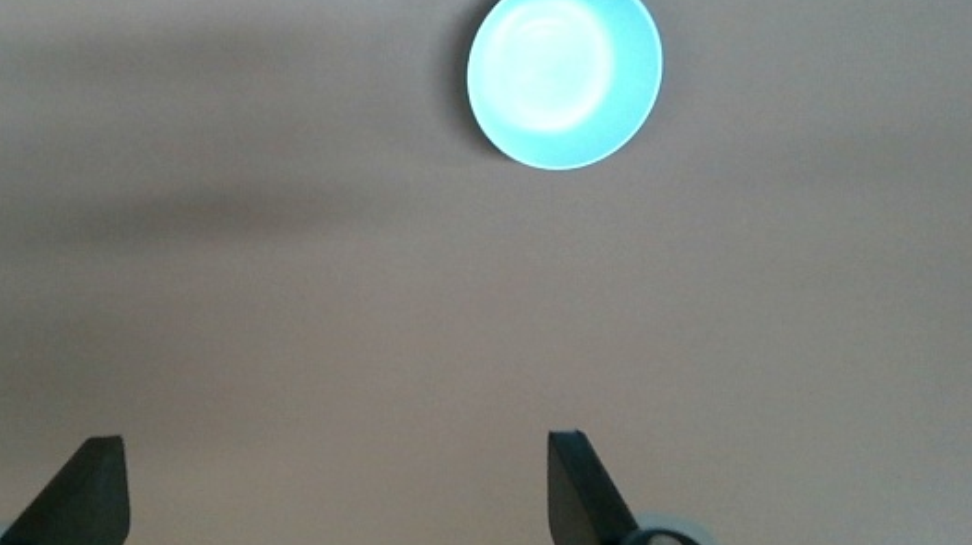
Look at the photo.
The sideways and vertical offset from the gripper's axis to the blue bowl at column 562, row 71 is thirteen centimetres to the right and ten centimetres up.
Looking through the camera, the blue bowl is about forty-six centimetres away.
